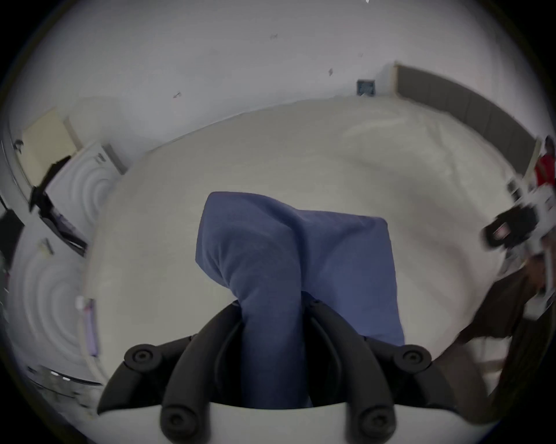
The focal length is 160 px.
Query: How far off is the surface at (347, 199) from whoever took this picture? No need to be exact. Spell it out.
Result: two hundred thirty-five millimetres
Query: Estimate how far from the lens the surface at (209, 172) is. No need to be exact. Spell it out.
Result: three hundred eighty-three millimetres
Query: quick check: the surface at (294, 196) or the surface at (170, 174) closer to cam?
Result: the surface at (294, 196)
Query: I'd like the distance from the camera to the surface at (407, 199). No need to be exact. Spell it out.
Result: two hundred four millimetres
